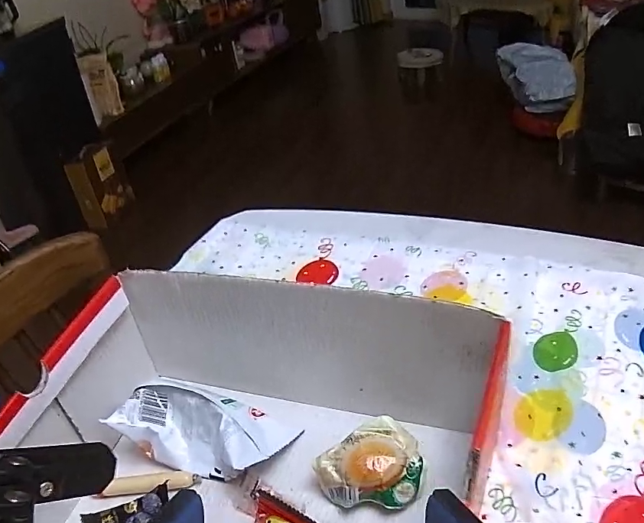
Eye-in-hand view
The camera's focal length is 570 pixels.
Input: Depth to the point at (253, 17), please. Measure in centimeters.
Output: 350.4 centimeters
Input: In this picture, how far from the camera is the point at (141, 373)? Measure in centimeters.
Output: 44.1 centimeters
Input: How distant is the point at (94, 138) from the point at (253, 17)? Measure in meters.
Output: 1.687 meters
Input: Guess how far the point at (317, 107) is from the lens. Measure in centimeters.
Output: 303.6 centimeters
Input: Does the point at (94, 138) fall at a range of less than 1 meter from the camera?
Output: no
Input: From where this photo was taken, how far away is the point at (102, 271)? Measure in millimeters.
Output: 709 millimeters
